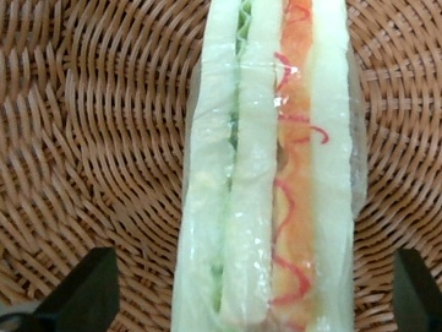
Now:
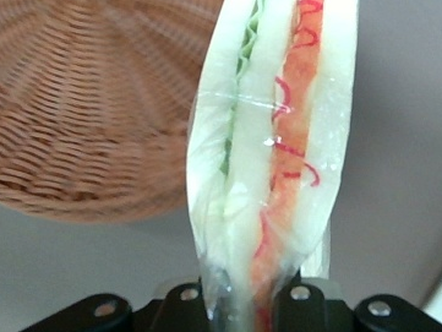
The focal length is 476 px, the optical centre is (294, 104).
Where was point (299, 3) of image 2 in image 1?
moved
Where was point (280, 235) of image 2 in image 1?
moved
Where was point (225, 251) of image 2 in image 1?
moved
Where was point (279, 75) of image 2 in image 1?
moved
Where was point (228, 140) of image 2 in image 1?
moved
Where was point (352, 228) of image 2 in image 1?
out of view
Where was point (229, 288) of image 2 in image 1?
moved
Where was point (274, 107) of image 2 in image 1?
moved
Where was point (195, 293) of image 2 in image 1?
on the gripper
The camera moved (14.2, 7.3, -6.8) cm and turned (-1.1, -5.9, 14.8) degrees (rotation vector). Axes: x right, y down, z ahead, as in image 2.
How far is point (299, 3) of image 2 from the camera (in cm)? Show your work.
Same point in image 1: it moved, so can't triangulate
Depth by eye ≈ 16.6 cm
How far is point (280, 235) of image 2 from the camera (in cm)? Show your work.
Same point in image 1: it moved, so can't triangulate
Depth by eye ≈ 12.7 cm
